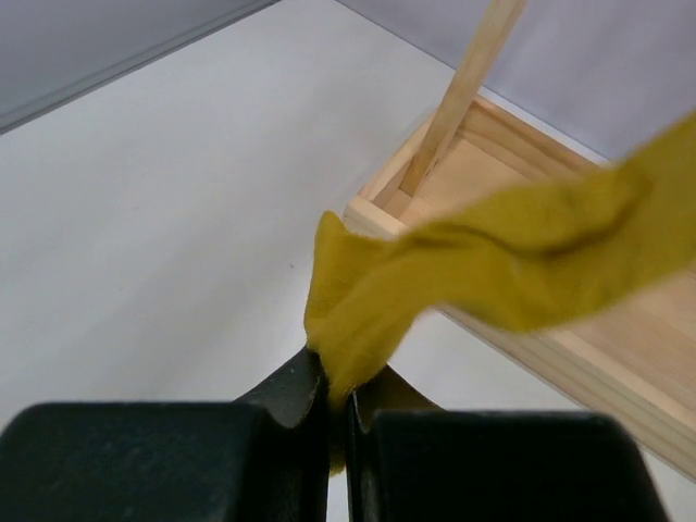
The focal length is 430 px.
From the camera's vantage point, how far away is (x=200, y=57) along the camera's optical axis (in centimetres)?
47.8

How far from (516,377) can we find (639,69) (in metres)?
0.411

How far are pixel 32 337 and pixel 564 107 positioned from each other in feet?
2.076

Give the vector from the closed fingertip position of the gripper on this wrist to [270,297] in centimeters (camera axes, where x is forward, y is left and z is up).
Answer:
(18.8, 5.8, -0.6)

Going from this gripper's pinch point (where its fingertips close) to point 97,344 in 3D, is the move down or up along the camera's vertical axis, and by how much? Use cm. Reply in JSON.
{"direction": "down", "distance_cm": 3.4}

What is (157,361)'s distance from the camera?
0.292m

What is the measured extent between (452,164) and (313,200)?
0.168 metres

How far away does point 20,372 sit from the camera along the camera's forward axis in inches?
10.60

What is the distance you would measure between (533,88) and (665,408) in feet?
1.432

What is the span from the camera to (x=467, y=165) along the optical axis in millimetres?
470

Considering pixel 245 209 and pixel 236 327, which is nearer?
pixel 236 327

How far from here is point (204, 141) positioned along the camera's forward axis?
0.411m

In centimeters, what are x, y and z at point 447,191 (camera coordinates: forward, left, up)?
(44.0, -10.3, 7.5)

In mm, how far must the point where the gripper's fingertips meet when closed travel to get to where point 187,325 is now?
199

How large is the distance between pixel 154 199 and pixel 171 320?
0.380 feet

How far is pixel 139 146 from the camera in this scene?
0.390m

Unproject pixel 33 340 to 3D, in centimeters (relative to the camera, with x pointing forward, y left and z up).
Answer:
(28.1, 21.0, -5.1)

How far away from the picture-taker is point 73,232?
330mm

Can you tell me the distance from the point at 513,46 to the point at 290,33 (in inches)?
11.45

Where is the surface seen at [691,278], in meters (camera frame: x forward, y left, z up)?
(0.452, -0.368, -0.015)

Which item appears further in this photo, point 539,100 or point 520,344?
point 539,100

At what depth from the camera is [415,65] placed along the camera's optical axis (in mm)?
567

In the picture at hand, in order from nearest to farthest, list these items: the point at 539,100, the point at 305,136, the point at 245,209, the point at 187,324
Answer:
the point at 187,324, the point at 245,209, the point at 305,136, the point at 539,100

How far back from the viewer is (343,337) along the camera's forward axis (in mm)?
107

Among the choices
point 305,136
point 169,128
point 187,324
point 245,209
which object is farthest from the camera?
point 305,136

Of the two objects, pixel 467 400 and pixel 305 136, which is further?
pixel 305 136

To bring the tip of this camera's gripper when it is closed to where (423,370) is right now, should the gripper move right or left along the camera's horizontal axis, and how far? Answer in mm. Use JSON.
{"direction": "right", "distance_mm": 63}
